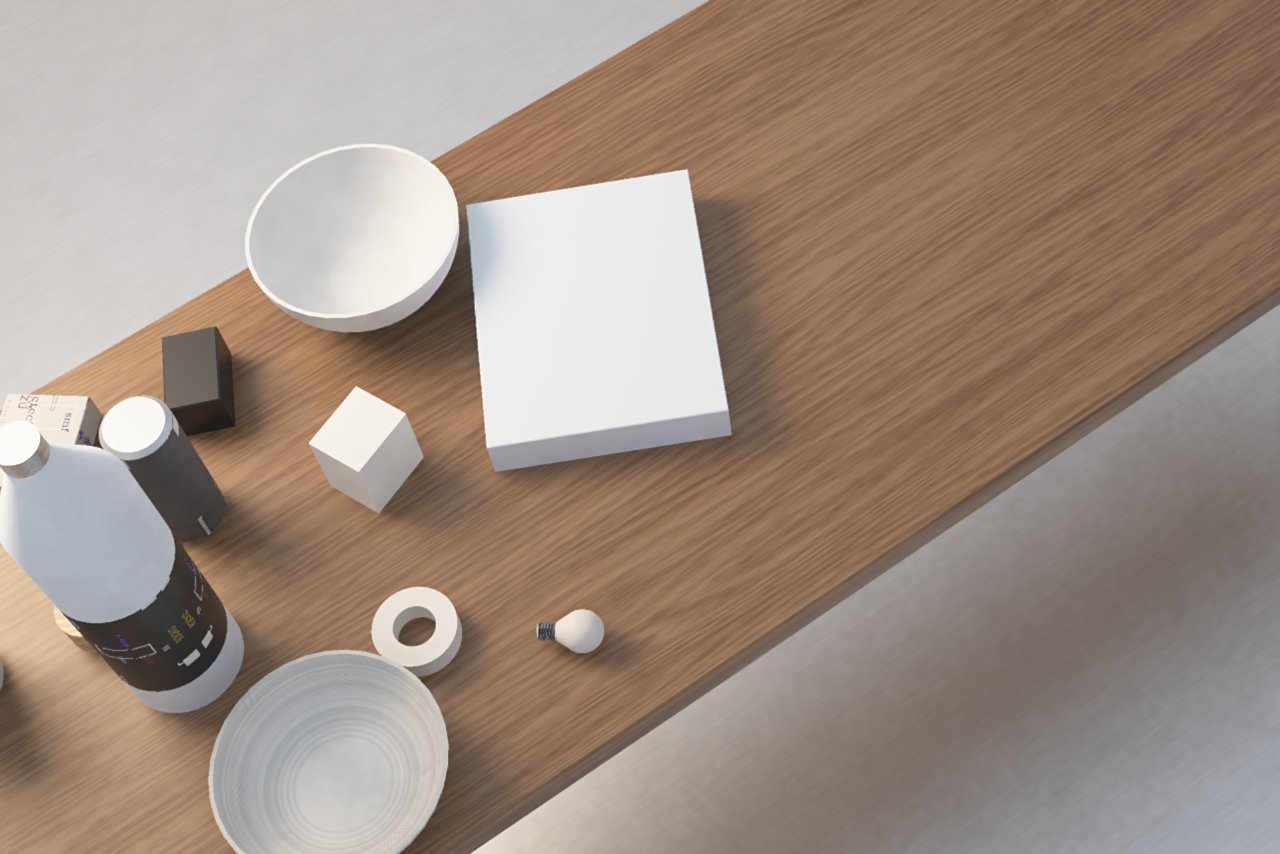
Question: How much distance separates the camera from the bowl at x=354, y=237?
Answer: Close to 1.50m.

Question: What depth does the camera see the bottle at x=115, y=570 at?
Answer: Roughly 1.12m.

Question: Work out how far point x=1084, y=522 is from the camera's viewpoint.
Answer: 2.01m from the camera.

